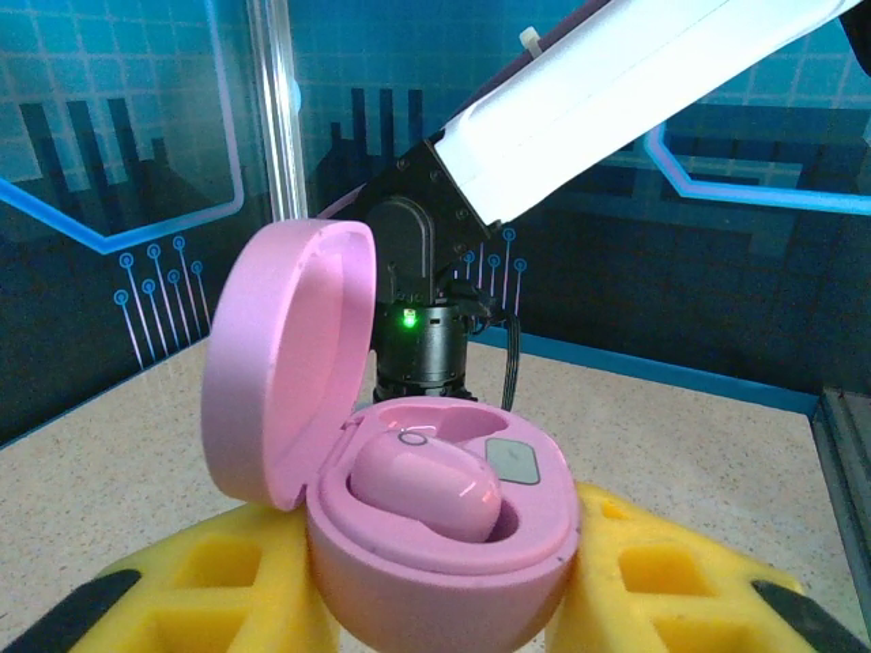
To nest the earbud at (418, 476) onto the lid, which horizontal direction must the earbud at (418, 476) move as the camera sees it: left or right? Left
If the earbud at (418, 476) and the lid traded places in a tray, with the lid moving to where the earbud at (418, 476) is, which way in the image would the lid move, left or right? Right
